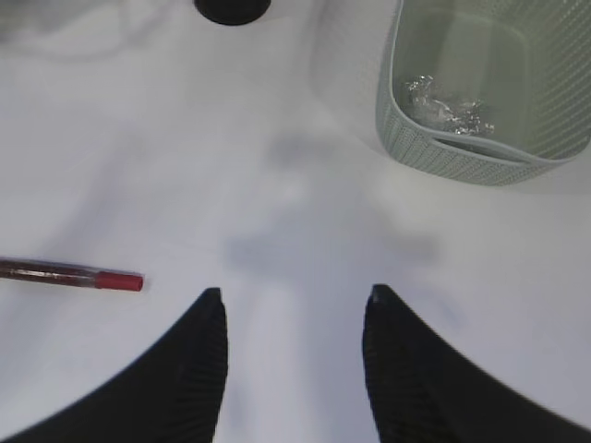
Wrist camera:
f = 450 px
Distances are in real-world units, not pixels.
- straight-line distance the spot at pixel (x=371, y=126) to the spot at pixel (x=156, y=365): 36 cm.
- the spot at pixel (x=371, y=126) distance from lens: 41 cm.
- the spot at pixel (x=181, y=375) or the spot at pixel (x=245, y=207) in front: The spot at pixel (x=181, y=375).
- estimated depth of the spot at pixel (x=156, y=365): 8 cm.
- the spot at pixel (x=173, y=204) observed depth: 39 cm.
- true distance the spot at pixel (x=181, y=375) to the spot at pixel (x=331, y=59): 40 cm.
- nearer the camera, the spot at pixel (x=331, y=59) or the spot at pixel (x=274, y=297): The spot at pixel (x=274, y=297).
